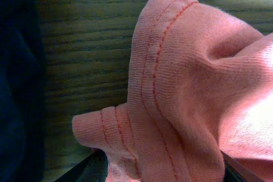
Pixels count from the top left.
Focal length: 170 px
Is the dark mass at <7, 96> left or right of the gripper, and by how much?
left 0.050 meters
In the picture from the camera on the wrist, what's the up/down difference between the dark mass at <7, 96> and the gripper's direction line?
up 0.047 meters
